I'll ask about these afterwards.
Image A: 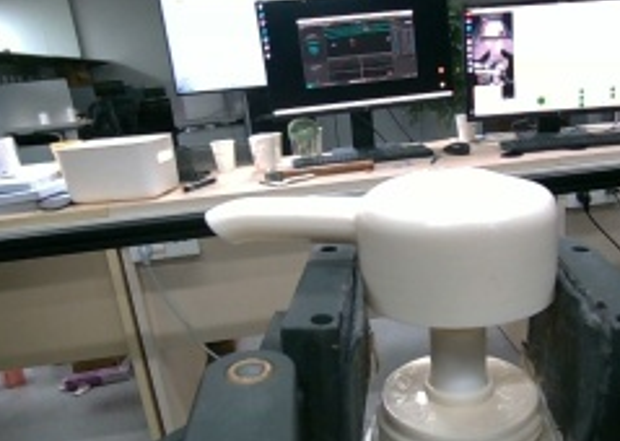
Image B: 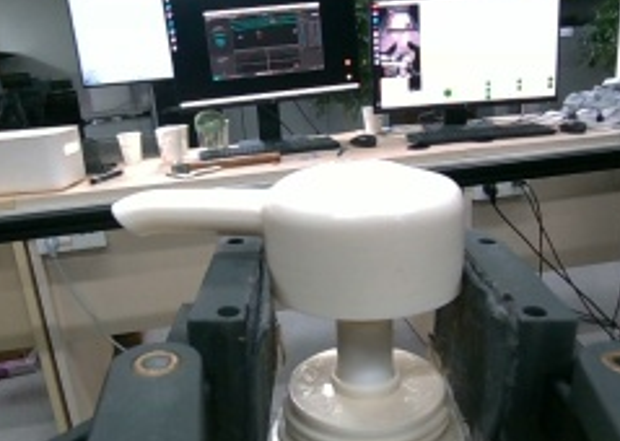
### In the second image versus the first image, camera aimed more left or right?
right

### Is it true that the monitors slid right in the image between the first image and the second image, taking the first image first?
no

